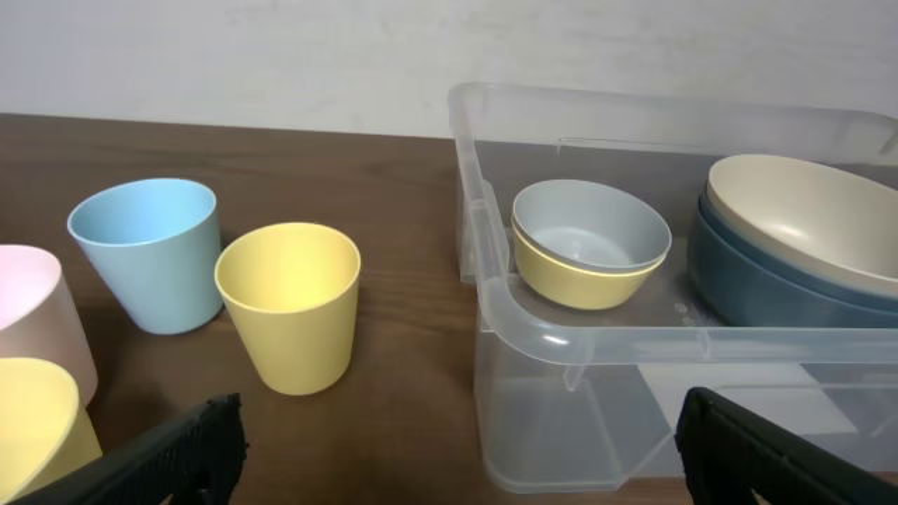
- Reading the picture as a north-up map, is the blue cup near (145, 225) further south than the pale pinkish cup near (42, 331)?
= no
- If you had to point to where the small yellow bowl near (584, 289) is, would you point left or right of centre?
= right
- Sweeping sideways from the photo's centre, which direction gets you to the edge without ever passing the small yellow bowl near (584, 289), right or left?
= left
